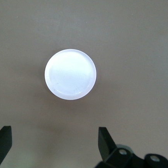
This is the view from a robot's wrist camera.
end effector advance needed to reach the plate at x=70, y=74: 39 cm
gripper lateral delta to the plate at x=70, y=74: 3 cm right
